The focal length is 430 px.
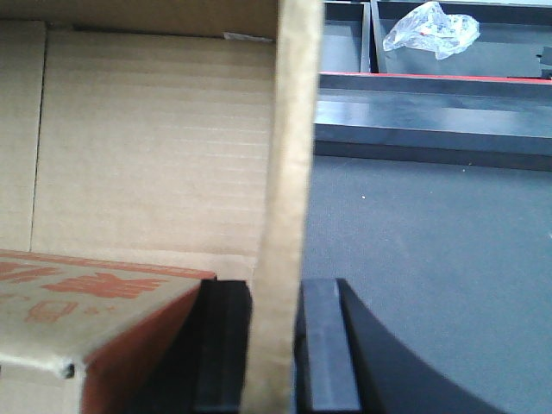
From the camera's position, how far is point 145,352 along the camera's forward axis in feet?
0.395

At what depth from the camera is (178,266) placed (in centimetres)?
25.4

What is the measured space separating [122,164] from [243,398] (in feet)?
0.712

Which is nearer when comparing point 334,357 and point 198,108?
point 334,357

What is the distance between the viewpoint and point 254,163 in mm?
259

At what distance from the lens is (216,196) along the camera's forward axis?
0.847 feet

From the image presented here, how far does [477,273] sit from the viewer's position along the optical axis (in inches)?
23.61

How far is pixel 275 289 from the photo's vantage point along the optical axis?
2.85 inches

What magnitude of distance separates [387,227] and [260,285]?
618 millimetres

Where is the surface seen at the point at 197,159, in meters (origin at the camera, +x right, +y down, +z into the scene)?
(-0.048, -0.020, 0.260)

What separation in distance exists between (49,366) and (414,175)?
0.697 m

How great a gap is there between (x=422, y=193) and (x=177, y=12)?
0.565m

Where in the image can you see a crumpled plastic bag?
(431, 28)

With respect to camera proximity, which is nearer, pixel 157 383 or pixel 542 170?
pixel 157 383

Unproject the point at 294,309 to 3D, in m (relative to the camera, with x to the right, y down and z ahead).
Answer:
(0.003, 0.020, 0.072)

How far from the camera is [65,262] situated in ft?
0.786

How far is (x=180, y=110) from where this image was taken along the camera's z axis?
263 millimetres

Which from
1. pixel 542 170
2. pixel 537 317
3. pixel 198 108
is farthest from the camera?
pixel 542 170
